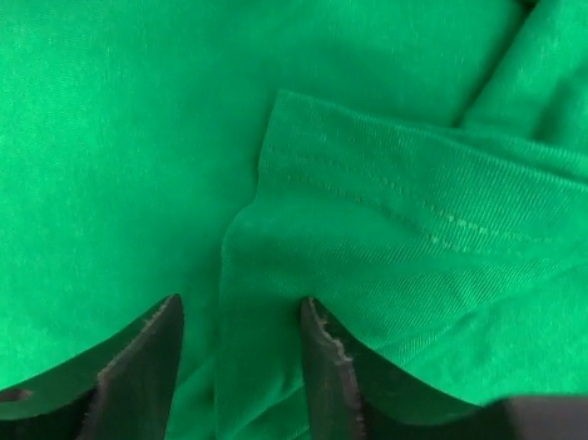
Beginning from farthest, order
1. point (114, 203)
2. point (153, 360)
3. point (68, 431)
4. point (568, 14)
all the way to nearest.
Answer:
point (114, 203) > point (568, 14) > point (153, 360) > point (68, 431)

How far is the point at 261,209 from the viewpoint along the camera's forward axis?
0.145 meters

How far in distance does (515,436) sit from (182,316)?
119 mm

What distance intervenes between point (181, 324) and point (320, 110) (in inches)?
2.85

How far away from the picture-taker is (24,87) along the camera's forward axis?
0.149 metres

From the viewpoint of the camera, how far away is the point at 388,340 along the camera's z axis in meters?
0.144

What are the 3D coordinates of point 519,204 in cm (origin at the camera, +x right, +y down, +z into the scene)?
(5.8, -0.4, 13.0)

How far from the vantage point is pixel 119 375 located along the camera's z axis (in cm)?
8.4

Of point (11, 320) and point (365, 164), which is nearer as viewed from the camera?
point (365, 164)

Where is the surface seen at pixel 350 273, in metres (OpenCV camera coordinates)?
(0.016, 0.015, 0.140)

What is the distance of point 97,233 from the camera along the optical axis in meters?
0.154

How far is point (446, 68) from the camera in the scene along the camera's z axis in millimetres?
135

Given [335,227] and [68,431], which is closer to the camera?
[68,431]

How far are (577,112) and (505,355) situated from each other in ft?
0.230

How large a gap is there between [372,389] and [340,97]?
0.085m

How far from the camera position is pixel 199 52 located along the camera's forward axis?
0.141 m

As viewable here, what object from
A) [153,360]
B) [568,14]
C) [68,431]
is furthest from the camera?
[568,14]

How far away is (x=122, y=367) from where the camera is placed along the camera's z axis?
3.42 inches

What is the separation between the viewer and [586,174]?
13.0cm

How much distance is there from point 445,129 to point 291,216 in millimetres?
48

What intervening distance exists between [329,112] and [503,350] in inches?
3.41

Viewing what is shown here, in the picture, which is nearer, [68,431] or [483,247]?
[68,431]

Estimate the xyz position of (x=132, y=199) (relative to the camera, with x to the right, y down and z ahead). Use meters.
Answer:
(-0.050, -0.006, 0.151)
